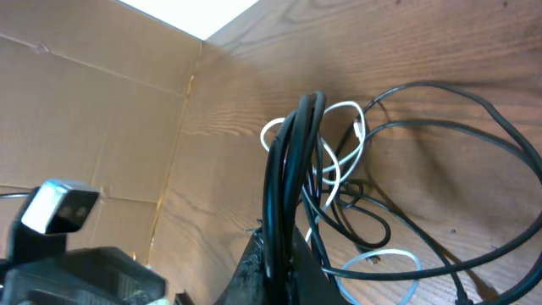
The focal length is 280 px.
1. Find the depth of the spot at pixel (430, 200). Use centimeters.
Close to 25.8 centimeters.
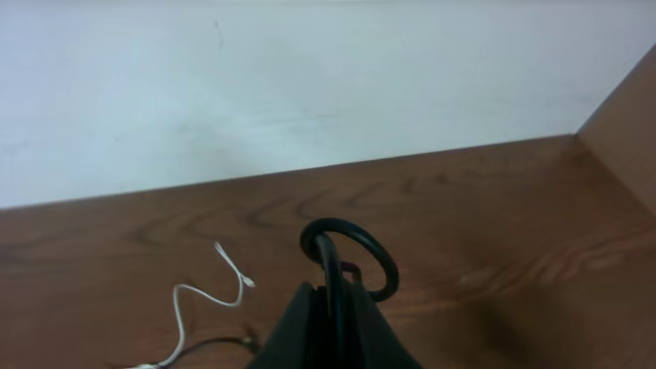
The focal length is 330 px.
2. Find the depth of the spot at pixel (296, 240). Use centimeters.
Close to 61.5 centimeters.
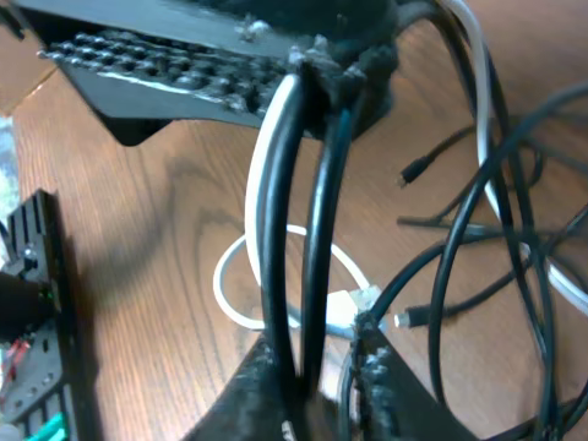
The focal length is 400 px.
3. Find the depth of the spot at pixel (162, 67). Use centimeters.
Close to 9.0 centimeters.
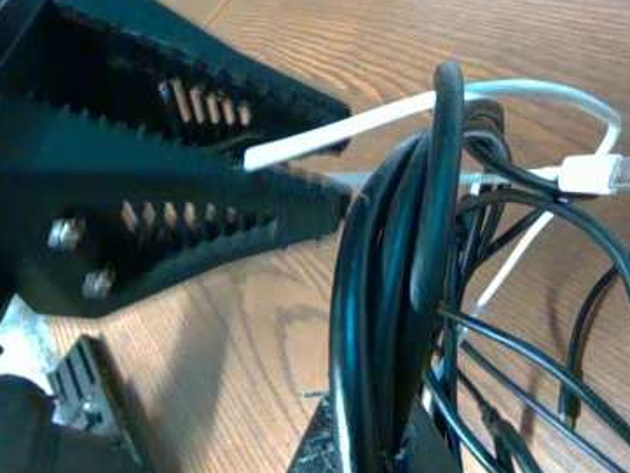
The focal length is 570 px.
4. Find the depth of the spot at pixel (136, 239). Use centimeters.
Close to 15.3 centimeters.
